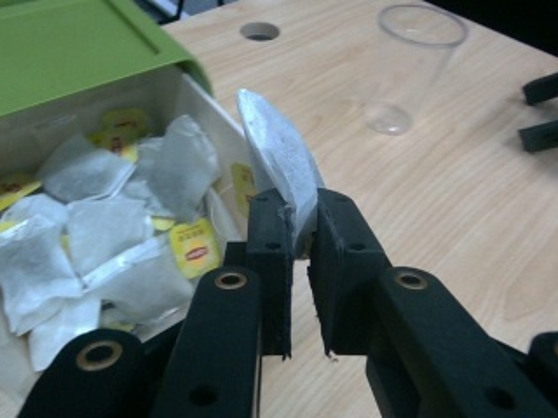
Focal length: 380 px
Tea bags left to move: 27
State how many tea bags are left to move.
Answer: 27 tea bags
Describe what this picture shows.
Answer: A black gripper holds a tea bag packet above a wooden table, beside a white container of more tea bags with a green lid and a clear plastic cup.
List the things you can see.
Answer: A gripper, tea bags, a white container, a green lid, a clear cup and a wooden table.
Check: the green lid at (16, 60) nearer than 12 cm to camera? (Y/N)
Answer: N
